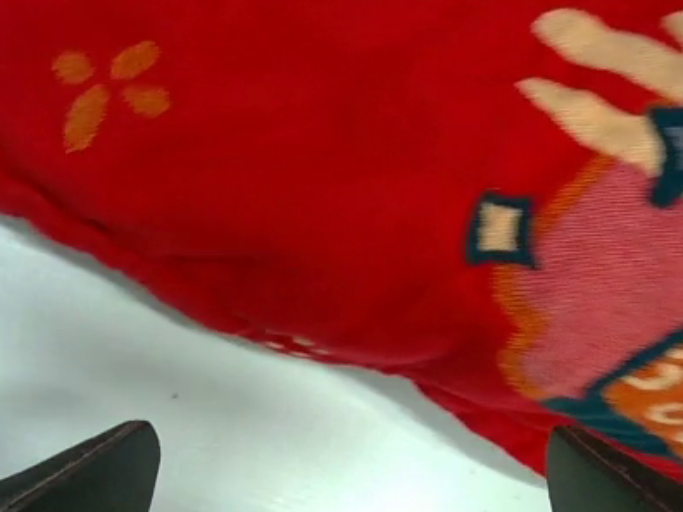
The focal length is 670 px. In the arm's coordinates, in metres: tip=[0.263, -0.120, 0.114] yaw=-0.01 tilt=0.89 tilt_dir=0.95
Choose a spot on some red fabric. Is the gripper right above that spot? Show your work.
Red fabric: at (349, 143)
Spot straight below the gripper: (207, 367)
Offset right in the image: about 0.012 m
Offset up in the image: about 0.065 m
Image right, in the arm's axes = (cos(yaw), sin(yaw)) = (cos(-0.01), sin(-0.01)) = (1.000, -0.010)
Image up, in the arm's axes = (-sin(yaw), cos(yaw)) = (0.010, 1.000)
Move = offset right * image right + offset up * image up = 0.012 * (1.000, -0.010) + 0.065 * (0.010, 1.000) = (0.013, 0.065) m
Goal = tip + move = (0.263, -0.120) + (0.013, 0.065) = (0.276, -0.055) m
Length of the move = sqrt(0.013^2 + 0.065^2) = 0.066 m
Lined up (within 0.02 m)? 0.066 >= 0.02, so no
